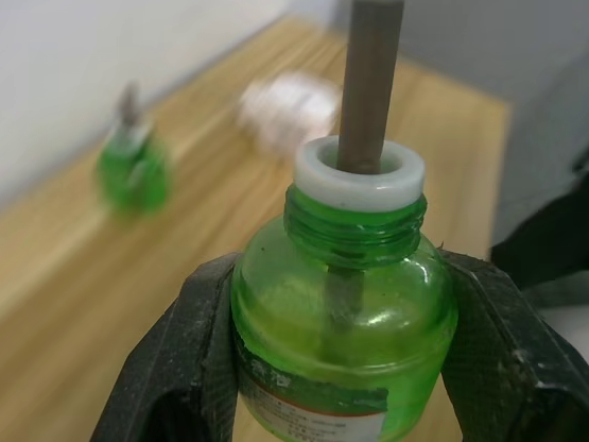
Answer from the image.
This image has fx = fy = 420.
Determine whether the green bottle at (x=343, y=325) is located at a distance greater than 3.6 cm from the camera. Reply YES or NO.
YES
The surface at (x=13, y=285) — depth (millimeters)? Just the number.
223
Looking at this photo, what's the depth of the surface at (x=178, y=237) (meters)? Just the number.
0.271
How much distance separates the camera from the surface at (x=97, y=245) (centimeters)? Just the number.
25.2
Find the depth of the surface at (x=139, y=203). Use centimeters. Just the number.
26.4
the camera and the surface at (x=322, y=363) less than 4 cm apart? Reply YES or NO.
NO
